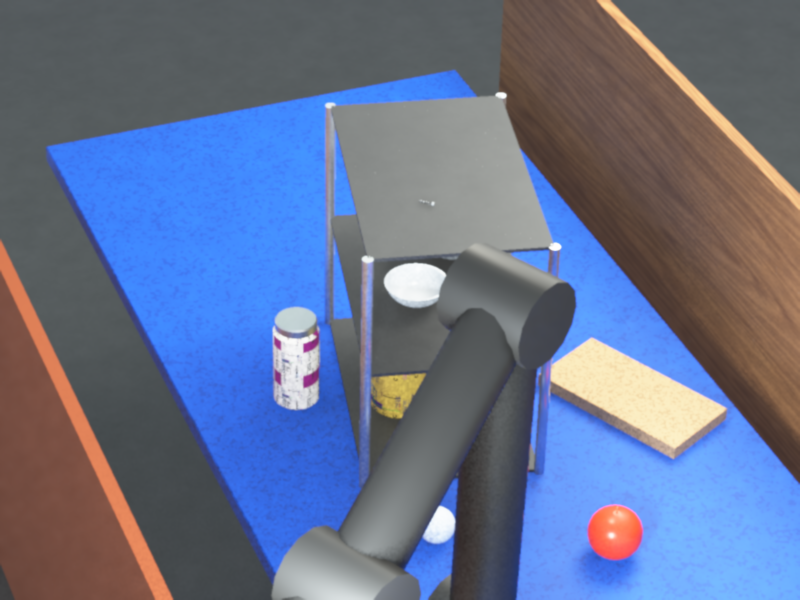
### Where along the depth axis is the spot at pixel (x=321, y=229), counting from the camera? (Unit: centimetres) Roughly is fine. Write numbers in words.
Three hundred eighty-seven centimetres

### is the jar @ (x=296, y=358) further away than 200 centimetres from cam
Yes

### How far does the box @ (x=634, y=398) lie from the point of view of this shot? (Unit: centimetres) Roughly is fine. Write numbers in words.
Three hundred forty-nine centimetres

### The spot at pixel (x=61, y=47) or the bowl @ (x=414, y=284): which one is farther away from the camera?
The spot at pixel (x=61, y=47)

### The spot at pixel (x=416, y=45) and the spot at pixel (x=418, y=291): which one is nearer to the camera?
The spot at pixel (x=418, y=291)

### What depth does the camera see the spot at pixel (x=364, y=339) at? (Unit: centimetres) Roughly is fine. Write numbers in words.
Three hundred twenty centimetres

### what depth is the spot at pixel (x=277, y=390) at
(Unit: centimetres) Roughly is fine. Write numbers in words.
Three hundred forty-seven centimetres

